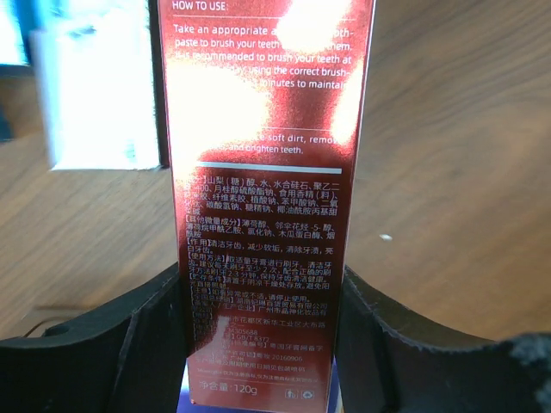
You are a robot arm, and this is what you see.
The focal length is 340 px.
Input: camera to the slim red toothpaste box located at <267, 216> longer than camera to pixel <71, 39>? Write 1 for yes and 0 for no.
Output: 0
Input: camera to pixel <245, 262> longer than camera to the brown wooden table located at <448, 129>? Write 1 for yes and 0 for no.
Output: 0
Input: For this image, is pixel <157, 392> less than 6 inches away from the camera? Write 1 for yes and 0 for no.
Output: 1
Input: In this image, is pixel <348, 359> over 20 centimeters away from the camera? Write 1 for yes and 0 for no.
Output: 0
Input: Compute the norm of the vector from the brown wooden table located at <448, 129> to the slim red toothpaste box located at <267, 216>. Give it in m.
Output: ~0.132 meters
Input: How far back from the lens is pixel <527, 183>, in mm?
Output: ~191 millimeters
